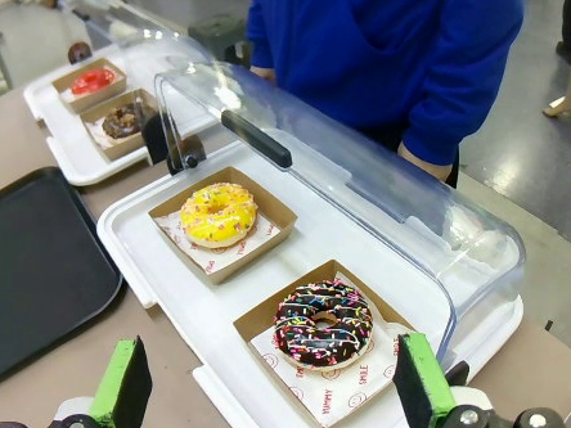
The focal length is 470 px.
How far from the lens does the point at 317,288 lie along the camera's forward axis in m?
0.46

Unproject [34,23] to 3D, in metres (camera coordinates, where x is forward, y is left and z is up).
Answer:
(3.127, 2.029, 1.502)

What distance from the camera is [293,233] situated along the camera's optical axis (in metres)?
0.56

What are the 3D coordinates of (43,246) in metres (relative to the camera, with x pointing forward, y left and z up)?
(0.587, 0.338, -0.046)

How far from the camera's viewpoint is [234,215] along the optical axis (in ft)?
1.80

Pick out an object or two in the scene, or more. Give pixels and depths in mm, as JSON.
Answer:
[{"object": "square brown cardboard holder", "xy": [277, 224], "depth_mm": 564}, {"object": "tray", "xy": [19, 269], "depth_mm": 560}]

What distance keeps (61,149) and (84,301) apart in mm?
311

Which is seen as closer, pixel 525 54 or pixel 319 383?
pixel 319 383

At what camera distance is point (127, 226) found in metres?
0.59

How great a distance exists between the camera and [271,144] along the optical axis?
36.1 centimetres

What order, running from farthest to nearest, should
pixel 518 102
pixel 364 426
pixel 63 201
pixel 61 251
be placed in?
pixel 518 102 > pixel 63 201 > pixel 61 251 > pixel 364 426

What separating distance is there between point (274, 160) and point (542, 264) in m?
1.50

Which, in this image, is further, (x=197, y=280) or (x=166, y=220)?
(x=166, y=220)

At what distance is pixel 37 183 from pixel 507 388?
0.72 m

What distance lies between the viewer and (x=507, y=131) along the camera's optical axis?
2054 millimetres

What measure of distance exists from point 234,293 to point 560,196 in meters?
1.73

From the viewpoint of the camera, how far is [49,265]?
22.07 inches

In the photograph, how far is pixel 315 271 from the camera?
0.48 m
